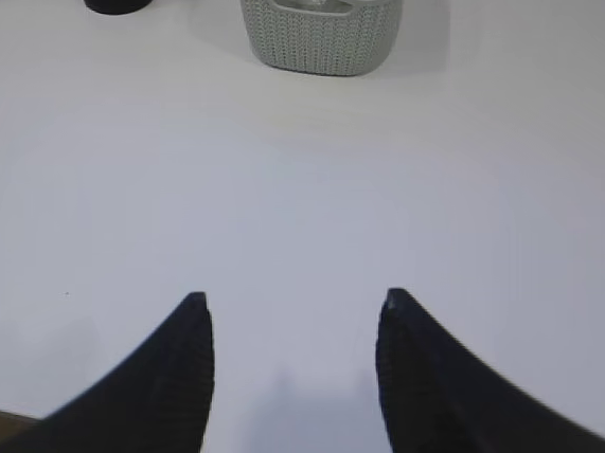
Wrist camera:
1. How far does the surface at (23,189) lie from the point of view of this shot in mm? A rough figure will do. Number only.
417
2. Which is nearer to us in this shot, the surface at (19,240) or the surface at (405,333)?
surface at (405,333)
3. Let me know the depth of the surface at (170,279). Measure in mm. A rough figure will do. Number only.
376
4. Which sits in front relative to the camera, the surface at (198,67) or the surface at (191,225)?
surface at (191,225)
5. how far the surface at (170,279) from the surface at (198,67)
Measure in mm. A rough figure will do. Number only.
239
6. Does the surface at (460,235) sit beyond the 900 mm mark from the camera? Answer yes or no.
no
